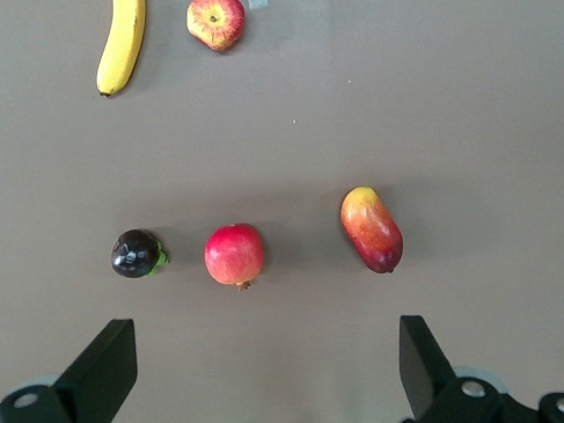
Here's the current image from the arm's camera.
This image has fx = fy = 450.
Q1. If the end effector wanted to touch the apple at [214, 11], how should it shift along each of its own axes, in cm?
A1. 8.9cm to the left, then 20.2cm up, then 37.9cm forward

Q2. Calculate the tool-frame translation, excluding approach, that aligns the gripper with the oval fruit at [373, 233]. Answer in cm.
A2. 10.5cm to the right, then 7.0cm down

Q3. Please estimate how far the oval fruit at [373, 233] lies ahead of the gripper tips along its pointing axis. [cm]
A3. 40.4cm

